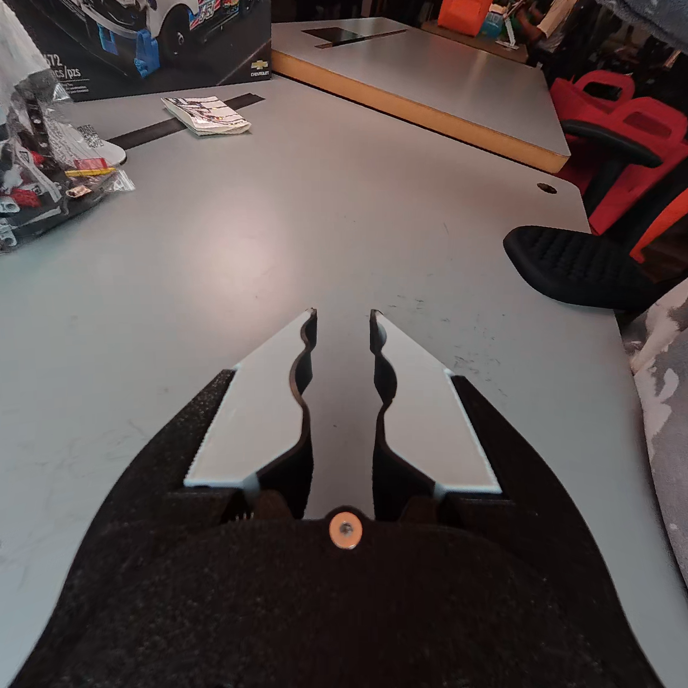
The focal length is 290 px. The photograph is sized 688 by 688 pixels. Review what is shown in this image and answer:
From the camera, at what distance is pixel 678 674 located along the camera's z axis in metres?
0.14

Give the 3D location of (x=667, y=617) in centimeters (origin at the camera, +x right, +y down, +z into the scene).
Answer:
(17.8, 15.1, 15.9)

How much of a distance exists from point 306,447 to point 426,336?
19.9 centimetres

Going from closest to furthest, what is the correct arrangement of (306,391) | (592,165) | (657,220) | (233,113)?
(306,391)
(233,113)
(592,165)
(657,220)

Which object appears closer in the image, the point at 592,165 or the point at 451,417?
the point at 451,417

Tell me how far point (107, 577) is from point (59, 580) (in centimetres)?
12.9

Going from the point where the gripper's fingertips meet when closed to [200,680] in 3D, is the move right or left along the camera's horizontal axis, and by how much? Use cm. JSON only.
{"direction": "left", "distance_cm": 1.8}

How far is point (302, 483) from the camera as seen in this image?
163mm

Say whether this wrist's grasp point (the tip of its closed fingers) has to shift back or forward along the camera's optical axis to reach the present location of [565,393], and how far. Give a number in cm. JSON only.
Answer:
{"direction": "forward", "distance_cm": 8.8}

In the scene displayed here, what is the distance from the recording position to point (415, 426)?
3.02 inches

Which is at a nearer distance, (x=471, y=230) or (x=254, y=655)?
(x=254, y=655)

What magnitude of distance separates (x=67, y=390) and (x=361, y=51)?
992 mm

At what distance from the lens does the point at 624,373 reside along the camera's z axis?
0.27 meters

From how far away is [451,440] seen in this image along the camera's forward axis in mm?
73

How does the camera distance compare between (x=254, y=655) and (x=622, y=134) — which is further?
(x=622, y=134)

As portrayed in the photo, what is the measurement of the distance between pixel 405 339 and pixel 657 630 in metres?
0.22

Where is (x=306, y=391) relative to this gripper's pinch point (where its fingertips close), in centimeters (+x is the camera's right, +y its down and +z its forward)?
(-2.6, 4.7, 4.7)

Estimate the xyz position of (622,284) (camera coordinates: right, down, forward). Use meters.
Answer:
(0.310, -0.066, 0.322)

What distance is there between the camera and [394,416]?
79mm

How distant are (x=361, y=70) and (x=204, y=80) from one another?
337 millimetres

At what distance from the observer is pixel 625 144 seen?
649 mm

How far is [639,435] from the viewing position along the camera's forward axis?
22.9cm

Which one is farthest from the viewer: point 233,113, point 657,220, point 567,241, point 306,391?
point 657,220

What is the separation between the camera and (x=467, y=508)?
0.193ft

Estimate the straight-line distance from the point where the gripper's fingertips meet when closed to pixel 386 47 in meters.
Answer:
1.10

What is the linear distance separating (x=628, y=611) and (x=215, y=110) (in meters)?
0.65

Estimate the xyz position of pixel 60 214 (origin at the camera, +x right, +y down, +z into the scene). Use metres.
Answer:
(-0.234, -0.107, 0.238)
